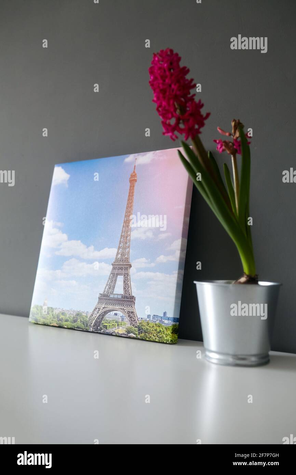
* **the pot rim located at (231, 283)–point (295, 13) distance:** 0.42 m
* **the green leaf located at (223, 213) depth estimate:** 0.73 m
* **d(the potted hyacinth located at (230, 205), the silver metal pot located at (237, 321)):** 0.15 m
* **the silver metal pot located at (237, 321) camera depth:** 0.73 m
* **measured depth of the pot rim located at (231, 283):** 0.77 m
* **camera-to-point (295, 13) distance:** 0.86 m
